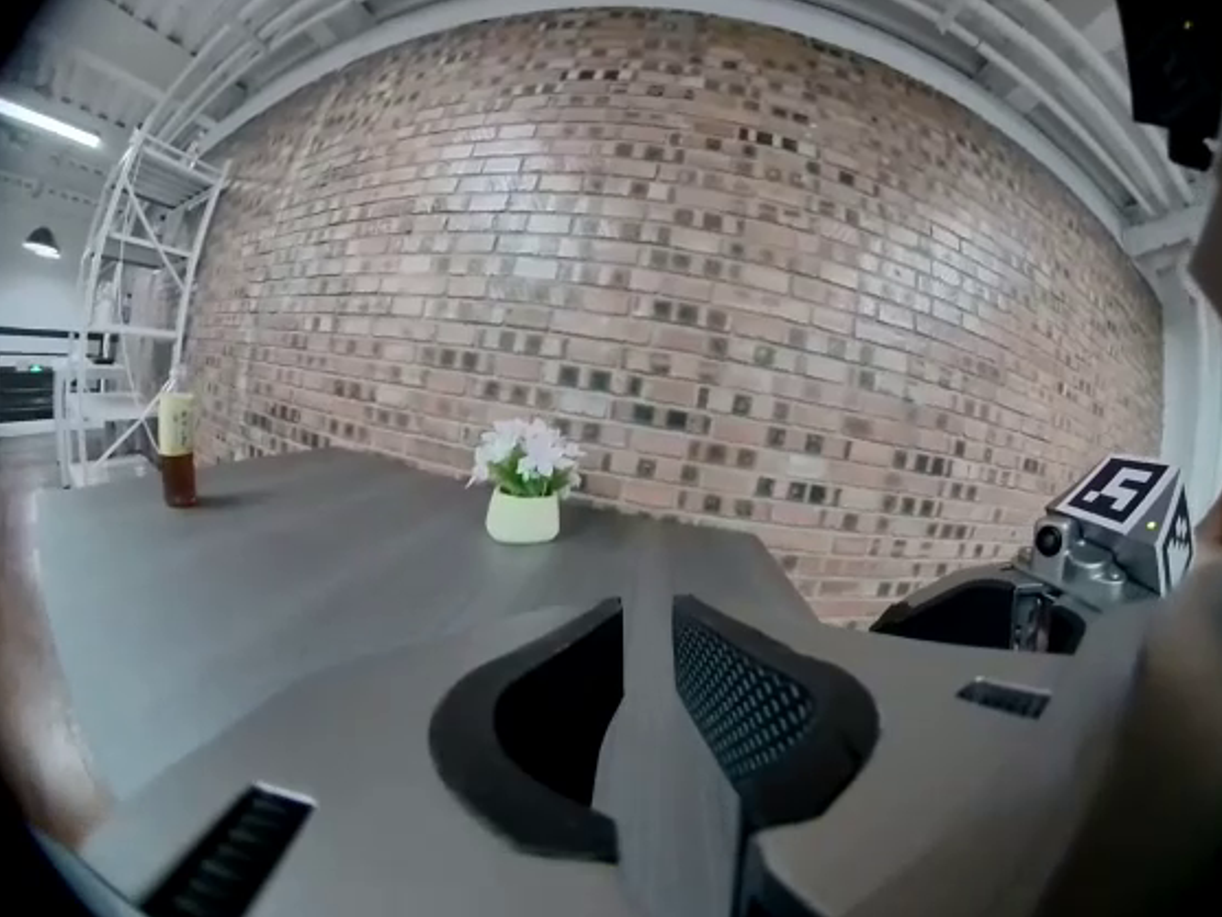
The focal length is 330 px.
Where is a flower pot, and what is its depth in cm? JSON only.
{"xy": [514, 518], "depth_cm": 50.0}
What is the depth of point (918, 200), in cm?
68.7
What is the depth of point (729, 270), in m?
0.715
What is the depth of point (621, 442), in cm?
74.5
